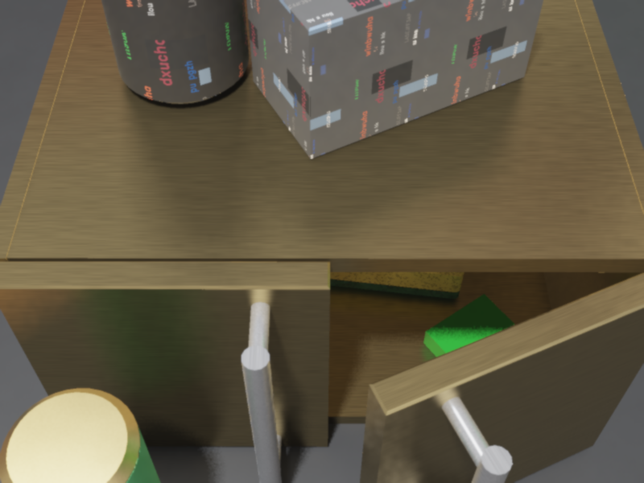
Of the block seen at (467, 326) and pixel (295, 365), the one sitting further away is the block seen at (467, 326).
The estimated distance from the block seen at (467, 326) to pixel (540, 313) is 5.4 centimeters.
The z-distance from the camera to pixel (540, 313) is 49.5 centimeters.
